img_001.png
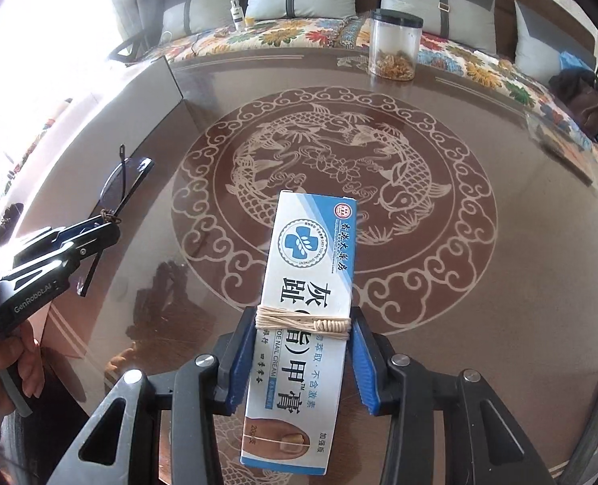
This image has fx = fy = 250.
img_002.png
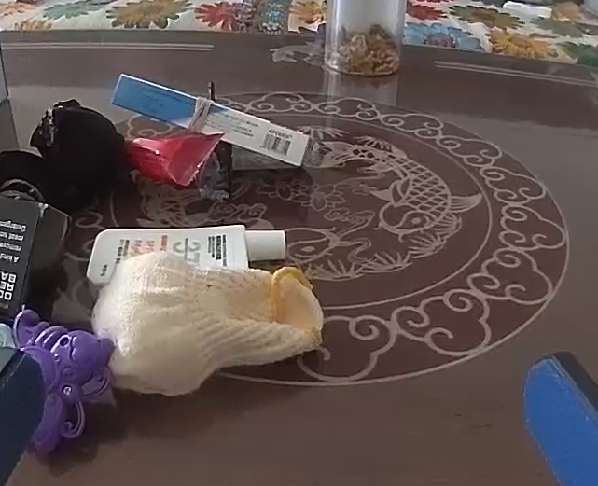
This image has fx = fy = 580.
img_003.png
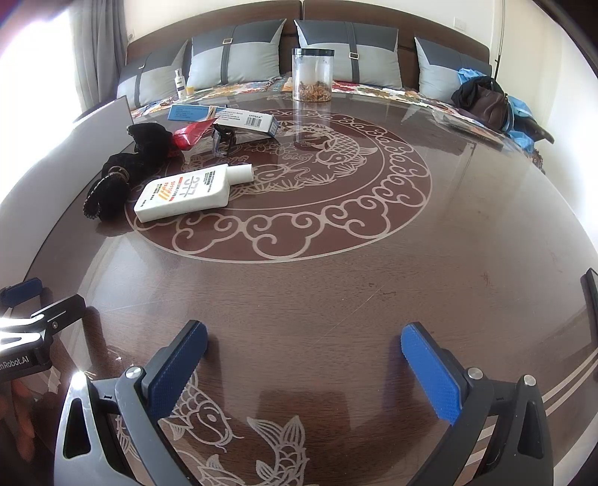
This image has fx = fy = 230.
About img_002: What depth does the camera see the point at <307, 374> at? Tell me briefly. It's roughly 263 mm from the lens.
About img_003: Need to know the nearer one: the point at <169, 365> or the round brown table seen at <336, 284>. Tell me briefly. The point at <169, 365> is closest.
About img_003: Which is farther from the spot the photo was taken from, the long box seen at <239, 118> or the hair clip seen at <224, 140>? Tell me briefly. The hair clip.
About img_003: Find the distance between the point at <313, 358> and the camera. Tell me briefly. I'd estimate 107 mm.
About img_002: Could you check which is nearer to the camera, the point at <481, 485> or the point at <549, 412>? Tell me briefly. The closer one is the point at <549, 412>.
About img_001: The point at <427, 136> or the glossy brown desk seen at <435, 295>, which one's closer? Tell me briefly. The glossy brown desk seen at <435, 295> is in front.
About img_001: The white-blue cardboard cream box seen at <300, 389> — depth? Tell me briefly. 96 mm or so.
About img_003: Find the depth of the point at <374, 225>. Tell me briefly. About 164 mm from the camera.
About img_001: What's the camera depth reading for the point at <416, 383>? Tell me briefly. Approximately 62 mm.
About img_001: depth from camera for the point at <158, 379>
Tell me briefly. Roughly 67 mm.
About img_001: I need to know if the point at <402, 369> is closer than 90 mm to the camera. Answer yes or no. yes
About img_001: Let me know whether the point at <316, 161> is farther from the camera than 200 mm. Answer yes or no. yes
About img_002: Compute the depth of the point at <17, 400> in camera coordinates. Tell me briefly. Approximately 100 mm.
